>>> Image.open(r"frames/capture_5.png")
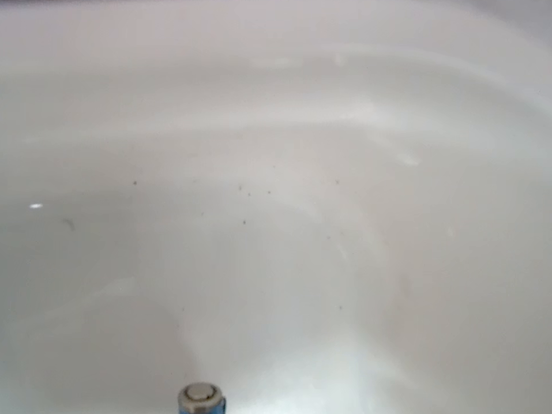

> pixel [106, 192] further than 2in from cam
Yes
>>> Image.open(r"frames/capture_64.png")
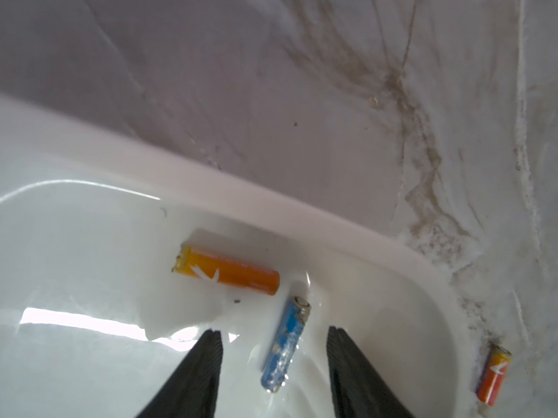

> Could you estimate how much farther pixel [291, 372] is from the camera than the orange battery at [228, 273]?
Around 1.1in deeper.
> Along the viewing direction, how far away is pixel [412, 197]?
Depth: 5.2in.
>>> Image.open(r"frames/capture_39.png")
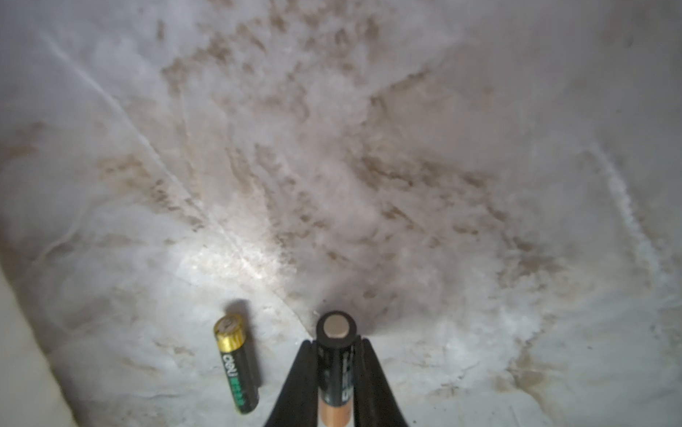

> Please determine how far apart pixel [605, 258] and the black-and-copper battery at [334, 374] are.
approx 4.2in
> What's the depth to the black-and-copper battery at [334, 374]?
3.3in, roughly.
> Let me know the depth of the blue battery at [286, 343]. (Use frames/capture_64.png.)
That's 4.5in.
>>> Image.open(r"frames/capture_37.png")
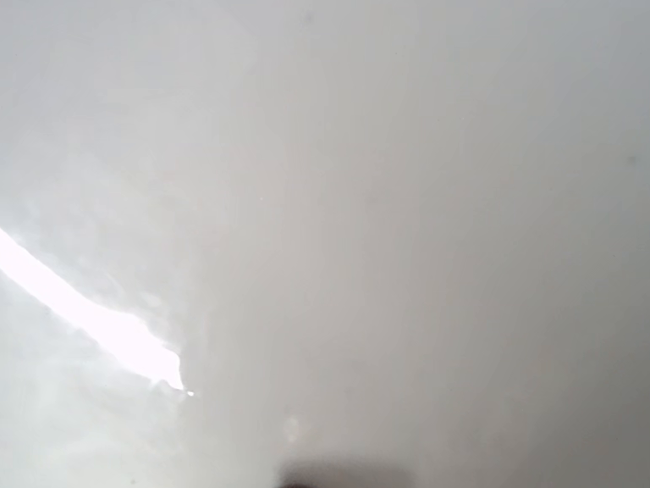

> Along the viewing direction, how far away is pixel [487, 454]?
Pixel [487, 454] sits about 3.0in away.
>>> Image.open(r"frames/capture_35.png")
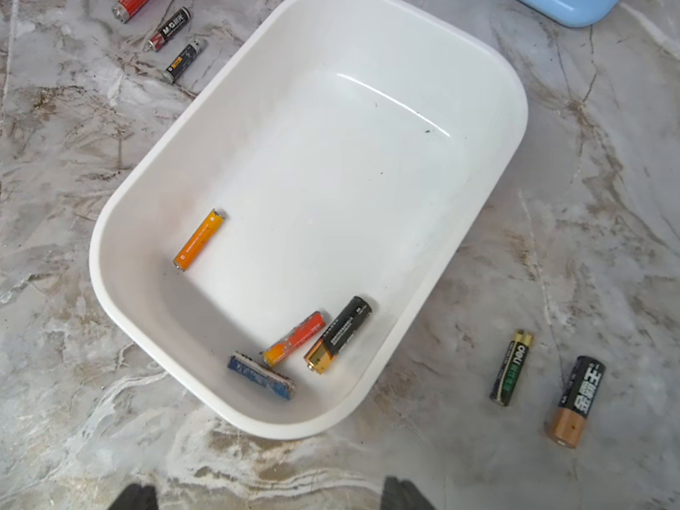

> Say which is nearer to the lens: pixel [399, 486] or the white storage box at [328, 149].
Closer: pixel [399, 486]
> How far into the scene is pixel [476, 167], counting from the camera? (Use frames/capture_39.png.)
3.1in from the camera.
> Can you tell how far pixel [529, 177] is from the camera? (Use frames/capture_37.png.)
Its depth is about 2.5in.
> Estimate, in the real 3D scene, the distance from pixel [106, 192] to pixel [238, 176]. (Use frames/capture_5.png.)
Roughly 1.3in in a straight line.
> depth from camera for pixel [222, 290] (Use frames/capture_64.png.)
Around 4.1in.
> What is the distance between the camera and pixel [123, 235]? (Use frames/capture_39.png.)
That's 3.3in.
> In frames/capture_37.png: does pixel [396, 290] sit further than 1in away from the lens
Yes
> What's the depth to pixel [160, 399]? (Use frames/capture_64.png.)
I'd say 2.4in.
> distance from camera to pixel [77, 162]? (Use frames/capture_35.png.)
Roughly 11.5in from the viewpoint.
